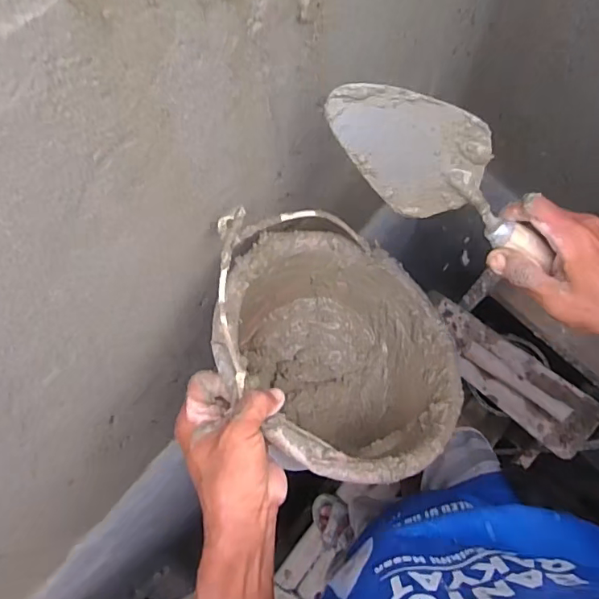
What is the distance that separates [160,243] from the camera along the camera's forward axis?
1.328ft

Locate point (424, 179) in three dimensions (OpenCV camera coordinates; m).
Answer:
(0.100, -0.094, 0.388)

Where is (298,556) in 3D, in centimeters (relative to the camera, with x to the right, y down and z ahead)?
(0.7, 70.5, 140.0)

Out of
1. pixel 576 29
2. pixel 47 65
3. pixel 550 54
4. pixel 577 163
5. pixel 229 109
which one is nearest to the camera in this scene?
pixel 47 65

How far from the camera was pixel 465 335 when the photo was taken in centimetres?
113.9

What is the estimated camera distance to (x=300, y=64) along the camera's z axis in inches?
14.55

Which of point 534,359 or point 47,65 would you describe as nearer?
point 47,65

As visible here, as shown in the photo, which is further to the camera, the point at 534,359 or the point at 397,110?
the point at 534,359

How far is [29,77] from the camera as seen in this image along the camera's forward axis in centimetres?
22.7

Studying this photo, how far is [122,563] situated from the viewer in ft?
4.603

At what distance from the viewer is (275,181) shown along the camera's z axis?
0.481m

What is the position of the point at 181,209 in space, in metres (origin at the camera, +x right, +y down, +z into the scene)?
(-0.085, -0.067, 0.392)

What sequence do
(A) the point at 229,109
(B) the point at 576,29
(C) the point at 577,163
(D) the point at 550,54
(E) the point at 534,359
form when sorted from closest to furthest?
(A) the point at 229,109, (B) the point at 576,29, (D) the point at 550,54, (C) the point at 577,163, (E) the point at 534,359

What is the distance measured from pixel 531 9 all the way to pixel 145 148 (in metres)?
0.453

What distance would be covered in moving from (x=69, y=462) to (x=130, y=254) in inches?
12.86

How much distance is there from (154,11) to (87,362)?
296mm

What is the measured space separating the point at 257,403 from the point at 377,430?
0.785 feet

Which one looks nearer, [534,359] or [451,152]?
[451,152]

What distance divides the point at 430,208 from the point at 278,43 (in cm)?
16.5

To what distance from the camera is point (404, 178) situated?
0.387 m

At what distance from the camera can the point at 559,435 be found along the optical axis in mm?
1069

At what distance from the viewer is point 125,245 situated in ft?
1.217

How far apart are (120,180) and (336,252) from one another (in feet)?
0.860
